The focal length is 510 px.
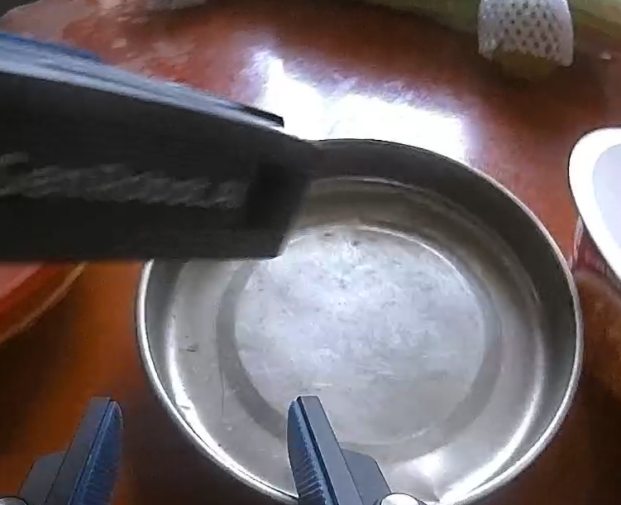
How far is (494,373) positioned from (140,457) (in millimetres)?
107

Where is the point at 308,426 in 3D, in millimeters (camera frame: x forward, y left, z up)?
(104, 0, -37)

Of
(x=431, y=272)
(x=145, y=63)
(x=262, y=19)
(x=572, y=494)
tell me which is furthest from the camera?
(x=262, y=19)

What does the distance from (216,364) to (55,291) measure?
52mm

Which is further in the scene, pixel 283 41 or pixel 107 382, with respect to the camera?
pixel 283 41

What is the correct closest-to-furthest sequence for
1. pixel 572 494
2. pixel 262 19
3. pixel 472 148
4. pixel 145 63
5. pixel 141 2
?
pixel 572 494 < pixel 472 148 < pixel 145 63 < pixel 262 19 < pixel 141 2

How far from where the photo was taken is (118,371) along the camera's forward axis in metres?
0.150

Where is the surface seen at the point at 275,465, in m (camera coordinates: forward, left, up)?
(0.123, 0.007, -0.054)

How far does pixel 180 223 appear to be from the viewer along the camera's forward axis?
5.8 cm

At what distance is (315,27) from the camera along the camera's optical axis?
0.330 m

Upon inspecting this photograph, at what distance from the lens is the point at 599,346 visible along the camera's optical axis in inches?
5.61

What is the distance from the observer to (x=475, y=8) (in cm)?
31.1

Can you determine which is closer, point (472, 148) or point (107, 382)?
point (107, 382)

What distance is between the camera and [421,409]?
0.138 meters

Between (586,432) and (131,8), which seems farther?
(131,8)

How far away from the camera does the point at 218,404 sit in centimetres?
13.4

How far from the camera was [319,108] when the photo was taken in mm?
256

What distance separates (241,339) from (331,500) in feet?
0.245

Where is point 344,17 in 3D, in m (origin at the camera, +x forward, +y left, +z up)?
(0.344, -0.030, 0.169)

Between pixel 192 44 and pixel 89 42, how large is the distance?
0.080 metres

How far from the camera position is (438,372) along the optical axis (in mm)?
145

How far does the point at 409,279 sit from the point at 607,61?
32.1cm

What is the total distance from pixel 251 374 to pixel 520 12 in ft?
0.836
